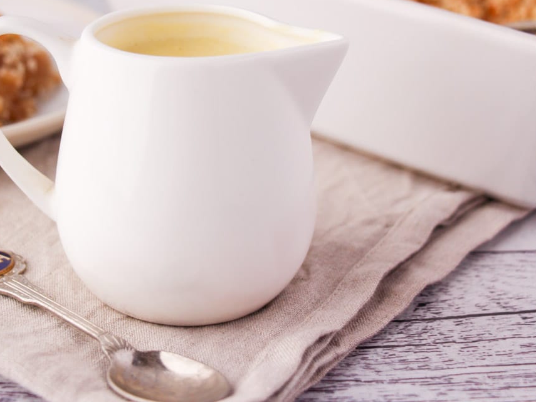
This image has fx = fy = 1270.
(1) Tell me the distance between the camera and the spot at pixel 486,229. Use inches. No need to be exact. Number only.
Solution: 16
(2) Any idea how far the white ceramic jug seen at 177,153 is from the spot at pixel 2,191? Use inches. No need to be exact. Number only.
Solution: 5
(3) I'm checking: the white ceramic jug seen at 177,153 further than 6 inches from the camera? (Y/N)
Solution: Y.
